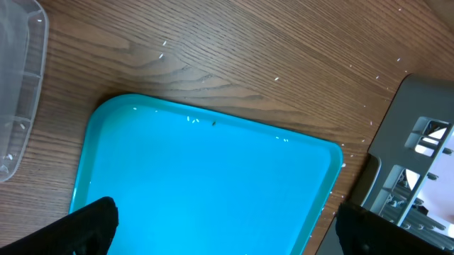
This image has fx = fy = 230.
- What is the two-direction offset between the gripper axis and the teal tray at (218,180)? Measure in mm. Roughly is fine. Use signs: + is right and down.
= [-15, 148]
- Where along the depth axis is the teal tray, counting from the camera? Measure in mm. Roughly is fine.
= 343
